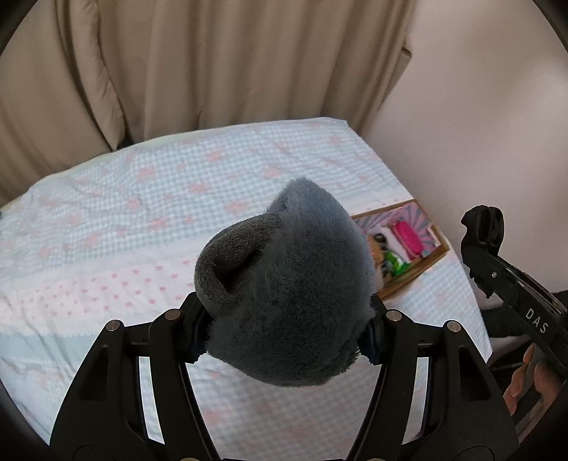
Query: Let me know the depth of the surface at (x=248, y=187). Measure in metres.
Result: 0.540
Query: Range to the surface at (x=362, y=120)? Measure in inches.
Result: 34.9
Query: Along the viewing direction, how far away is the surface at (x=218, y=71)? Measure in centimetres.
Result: 53.0
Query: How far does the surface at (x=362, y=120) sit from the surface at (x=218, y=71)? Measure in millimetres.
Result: 661
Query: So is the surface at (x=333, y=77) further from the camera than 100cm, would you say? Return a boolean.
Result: False
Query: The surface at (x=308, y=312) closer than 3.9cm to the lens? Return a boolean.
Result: False
